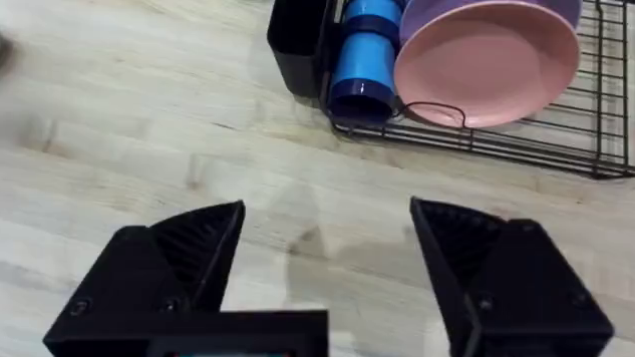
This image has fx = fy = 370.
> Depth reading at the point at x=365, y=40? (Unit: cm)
Close to 41 centimeters.
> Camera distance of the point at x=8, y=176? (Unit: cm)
Estimated at 47 centimeters.
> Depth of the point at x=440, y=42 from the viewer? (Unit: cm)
Looks like 37 centimeters.
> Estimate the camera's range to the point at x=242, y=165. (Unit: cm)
The point at x=242, y=165 sits about 47 centimeters away.
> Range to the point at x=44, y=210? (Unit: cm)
I'd say 46 centimeters.
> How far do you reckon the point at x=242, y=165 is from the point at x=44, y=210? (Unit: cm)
About 25 centimeters, straight-line.
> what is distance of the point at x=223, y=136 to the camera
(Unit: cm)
Somewhere near 48 centimeters.
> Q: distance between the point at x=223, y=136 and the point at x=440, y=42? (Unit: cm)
Straight line: 28 centimeters.
